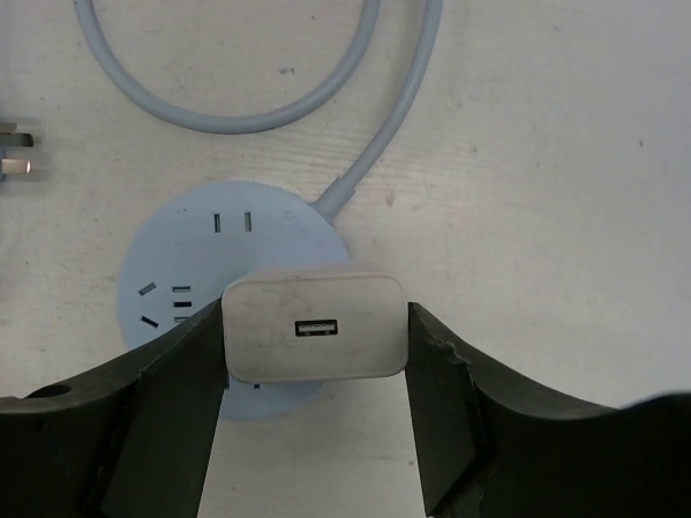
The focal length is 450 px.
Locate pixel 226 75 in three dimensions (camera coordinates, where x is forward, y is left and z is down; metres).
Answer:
(0.211, 0.056, -0.086)

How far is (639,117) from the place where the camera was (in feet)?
0.73

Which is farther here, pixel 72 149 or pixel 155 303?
pixel 72 149

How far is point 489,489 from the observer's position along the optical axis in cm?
6.8

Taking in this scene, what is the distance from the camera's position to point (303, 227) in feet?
0.61

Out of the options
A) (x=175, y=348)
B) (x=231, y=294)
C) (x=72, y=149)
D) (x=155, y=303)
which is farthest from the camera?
(x=72, y=149)

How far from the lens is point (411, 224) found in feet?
0.72

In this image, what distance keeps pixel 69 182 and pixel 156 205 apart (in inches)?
1.67

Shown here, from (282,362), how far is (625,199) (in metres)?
0.19

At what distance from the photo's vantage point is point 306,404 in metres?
0.22

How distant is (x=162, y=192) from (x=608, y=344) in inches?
9.18

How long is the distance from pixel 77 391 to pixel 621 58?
259mm

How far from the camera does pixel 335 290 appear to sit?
0.13 metres

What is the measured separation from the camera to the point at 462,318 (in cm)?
22.4

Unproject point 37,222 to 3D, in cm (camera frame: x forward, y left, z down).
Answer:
(21.2, 14.7, -1.8)

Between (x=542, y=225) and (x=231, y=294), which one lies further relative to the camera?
(x=542, y=225)

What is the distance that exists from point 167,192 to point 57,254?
62 mm

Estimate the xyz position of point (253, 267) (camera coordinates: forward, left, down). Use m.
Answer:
(0.185, 0.038, 0.003)

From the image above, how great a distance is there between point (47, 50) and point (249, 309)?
0.573 ft

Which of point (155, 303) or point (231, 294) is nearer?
point (231, 294)

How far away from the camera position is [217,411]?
12.6 cm

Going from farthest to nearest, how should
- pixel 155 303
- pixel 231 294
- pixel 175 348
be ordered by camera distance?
1. pixel 155 303
2. pixel 231 294
3. pixel 175 348

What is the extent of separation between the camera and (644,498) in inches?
1.52
